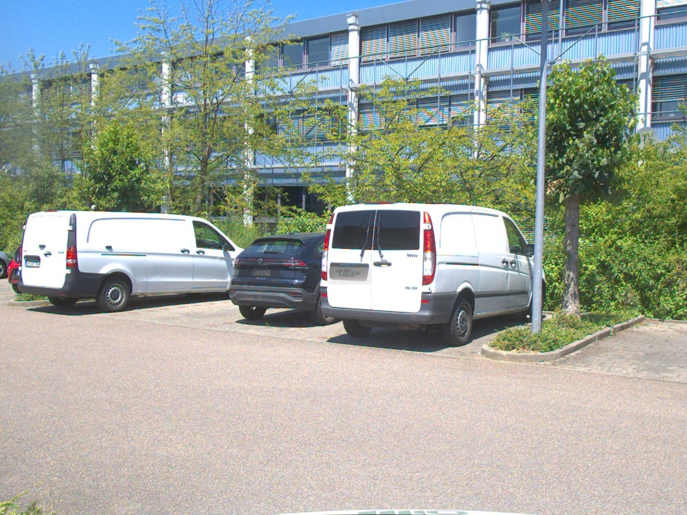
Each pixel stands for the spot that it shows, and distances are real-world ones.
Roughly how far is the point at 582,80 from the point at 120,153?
1066cm

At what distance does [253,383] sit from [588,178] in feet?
18.3

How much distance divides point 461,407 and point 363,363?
7.49ft

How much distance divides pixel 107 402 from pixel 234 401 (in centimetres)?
118

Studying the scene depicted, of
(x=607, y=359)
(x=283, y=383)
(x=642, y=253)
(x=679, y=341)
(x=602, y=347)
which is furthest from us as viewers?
(x=642, y=253)

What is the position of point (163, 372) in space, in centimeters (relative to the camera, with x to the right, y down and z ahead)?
(-204, 125, 799)

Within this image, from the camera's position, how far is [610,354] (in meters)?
8.65

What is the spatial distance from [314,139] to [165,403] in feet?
77.3

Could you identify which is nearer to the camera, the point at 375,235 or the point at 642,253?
the point at 375,235

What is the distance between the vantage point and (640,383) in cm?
708

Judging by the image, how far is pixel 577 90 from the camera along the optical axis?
986 cm

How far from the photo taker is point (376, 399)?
6621 millimetres

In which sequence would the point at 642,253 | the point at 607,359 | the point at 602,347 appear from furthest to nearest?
the point at 642,253 → the point at 602,347 → the point at 607,359

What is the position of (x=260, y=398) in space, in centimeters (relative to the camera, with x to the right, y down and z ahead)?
(-78, 128, 662)

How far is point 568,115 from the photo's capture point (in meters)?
9.75

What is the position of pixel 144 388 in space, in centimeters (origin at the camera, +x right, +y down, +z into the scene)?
(-203, 127, 719)

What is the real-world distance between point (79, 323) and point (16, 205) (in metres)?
22.5

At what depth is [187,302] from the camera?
15.6m

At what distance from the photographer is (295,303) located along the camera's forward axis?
11246 millimetres

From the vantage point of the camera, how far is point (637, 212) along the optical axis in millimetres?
13739

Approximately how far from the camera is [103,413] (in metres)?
6.25

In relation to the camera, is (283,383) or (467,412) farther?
(283,383)
